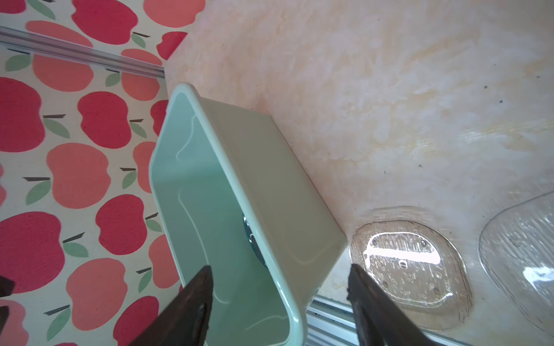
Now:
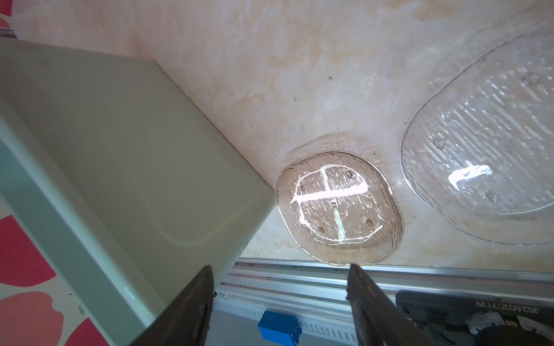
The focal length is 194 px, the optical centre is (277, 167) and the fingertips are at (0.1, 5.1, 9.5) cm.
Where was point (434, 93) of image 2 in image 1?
[515, 203]
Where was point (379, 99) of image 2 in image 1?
[462, 192]
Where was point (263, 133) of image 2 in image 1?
[348, 189]
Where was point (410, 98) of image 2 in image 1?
[490, 199]
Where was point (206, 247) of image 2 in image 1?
[306, 269]
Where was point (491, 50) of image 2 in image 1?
out of view
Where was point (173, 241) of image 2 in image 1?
[295, 258]
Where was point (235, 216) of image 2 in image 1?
[324, 251]
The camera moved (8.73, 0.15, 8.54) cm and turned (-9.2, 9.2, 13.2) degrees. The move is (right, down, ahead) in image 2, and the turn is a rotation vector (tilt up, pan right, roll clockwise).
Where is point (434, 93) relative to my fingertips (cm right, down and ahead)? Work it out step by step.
In image 1: (515, 203)
Lens distortion: small, but non-square pixels can throw off triangulation
Depth ≈ 17.0 cm
Right of the camera ≈ 13.8 cm
Down from the camera ≈ -6.0 cm
Offset = (right, down, depth) - fingertips = (13.8, -6.0, 17.0) - (0.1, 5.1, 9.5) = (13.7, -11.1, 7.5) cm
Would the fingertips close on that exact spot? no
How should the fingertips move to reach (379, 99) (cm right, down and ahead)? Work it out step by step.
In image 1: (462, 192)
Lens distortion: small
With the camera's turn undone = (462, 192) rotated by (9.2, -9.2, -13.2) degrees = (409, 125)
Parallax in x = 409 - 379 = 30 px
Pixels from centre = 409 - 277 = 132 px
Depth = (focal length * move right - pixels from centre * move ahead) / parallax = (194 * 8.73 - 132 * 8.54) / 30 = (1693.62 - 1127.28) / 30 = 566.34 / 30 = 18.9 cm
Right of the camera ≈ 9.9 cm
Down from the camera ≈ -6.2 cm
Offset = (right, down, depth) - fingertips = (9.9, -6.2, 18.9) - (0.1, 5.1, 9.5) = (9.8, -11.3, 9.4) cm
Would the fingertips close on that exact spot? no
